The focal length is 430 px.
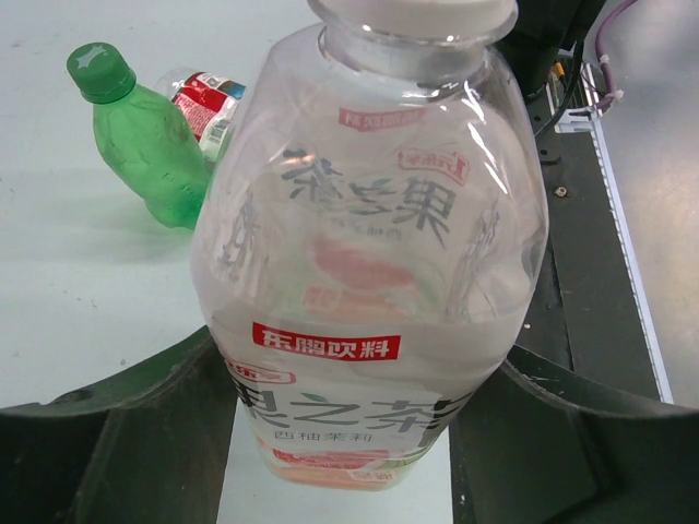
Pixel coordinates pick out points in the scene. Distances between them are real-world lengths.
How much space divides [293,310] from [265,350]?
0.013m

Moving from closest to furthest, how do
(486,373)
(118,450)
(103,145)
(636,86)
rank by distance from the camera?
(118,450)
(486,373)
(103,145)
(636,86)

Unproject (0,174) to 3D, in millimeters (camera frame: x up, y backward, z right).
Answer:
(87, -405, -338)

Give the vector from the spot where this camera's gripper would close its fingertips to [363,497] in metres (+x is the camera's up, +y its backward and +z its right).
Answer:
(-0.139, -0.137, 0.009)

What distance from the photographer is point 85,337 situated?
337 mm

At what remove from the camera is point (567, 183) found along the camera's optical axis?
14.86 inches

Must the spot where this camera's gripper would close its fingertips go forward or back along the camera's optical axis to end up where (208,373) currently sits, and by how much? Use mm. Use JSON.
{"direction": "back", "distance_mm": 43}

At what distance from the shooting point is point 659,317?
1.076ft

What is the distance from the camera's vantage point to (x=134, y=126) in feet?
0.869

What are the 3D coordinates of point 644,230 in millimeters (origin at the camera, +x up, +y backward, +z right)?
(29, -358, 247)

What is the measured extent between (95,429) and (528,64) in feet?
1.366

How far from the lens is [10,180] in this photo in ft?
1.319

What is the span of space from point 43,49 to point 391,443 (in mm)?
579

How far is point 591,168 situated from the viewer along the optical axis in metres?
0.383

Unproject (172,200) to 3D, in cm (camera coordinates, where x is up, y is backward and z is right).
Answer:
(4.9, -32.2, -13.7)

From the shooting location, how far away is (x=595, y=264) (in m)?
0.345

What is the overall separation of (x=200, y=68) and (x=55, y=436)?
19.00 inches

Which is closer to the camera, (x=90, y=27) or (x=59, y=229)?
(x=59, y=229)

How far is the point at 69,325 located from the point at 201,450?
12.10 inches

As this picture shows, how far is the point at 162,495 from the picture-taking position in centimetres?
8.2

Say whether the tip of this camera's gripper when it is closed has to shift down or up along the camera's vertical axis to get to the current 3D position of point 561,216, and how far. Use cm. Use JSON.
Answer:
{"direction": "up", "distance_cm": 5.9}

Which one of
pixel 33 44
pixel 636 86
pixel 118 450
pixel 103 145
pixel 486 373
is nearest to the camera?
pixel 118 450

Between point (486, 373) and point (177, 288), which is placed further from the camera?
point (177, 288)

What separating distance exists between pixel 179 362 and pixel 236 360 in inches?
0.56

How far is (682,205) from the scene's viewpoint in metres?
0.367

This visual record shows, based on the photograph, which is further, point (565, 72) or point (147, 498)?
point (565, 72)

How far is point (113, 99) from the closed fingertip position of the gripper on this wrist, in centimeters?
20.7
